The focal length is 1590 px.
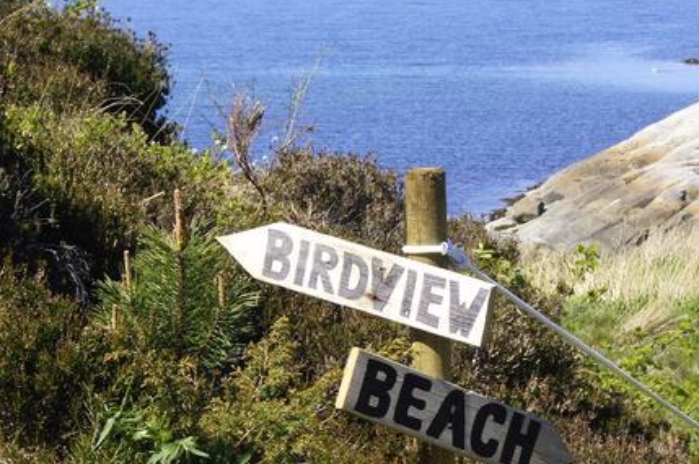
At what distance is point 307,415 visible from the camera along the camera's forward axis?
563 cm

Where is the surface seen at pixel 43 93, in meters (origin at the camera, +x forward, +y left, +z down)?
(10.47, 2.02, -0.91)

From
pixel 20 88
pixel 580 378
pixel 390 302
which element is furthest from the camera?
pixel 20 88

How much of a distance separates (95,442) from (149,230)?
922mm

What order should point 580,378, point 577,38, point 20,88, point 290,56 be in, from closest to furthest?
point 580,378, point 20,88, point 290,56, point 577,38

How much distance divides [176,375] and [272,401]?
362 mm

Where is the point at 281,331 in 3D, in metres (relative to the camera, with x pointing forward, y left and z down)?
(6.08, 0.26, 0.38)

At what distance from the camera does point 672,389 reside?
10.5 meters

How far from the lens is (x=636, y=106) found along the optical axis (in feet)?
154

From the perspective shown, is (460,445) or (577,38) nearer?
(460,445)

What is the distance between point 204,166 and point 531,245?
16.2 metres

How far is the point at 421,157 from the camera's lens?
113ft

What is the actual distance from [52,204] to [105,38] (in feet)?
15.5

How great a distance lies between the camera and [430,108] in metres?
43.1

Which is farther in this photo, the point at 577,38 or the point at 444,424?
the point at 577,38

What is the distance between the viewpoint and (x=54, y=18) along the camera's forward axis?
41.4ft

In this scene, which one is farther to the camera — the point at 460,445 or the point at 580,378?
the point at 580,378

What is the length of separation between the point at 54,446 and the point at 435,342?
4.86 feet

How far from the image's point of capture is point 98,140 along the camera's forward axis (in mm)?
9330

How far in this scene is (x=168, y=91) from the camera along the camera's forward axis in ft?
43.7

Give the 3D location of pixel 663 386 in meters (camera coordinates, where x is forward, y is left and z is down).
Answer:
(10.51, -2.07, 1.02)

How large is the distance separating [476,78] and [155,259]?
147 feet

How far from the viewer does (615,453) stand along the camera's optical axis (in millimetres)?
7256
